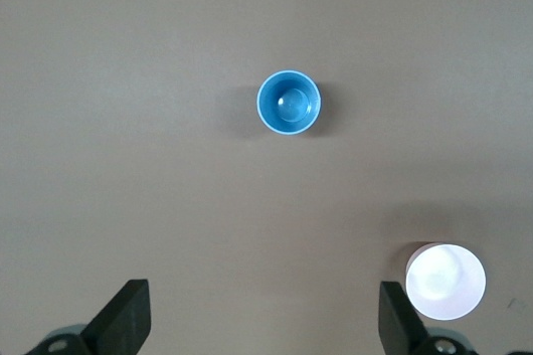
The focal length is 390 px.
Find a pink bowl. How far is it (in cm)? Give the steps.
Position in the image: (446, 280)
Edge pixels: (405, 282), (486, 282)
Span in pixels = 486 - 405 = 81 px
Actual span ~ 11.8 cm
Depth = focal length * actual span / span in pixels = 390 * 11.8 / 81 = 56.8 cm
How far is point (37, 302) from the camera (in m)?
0.652
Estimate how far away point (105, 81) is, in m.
0.613
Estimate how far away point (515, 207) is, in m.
0.609
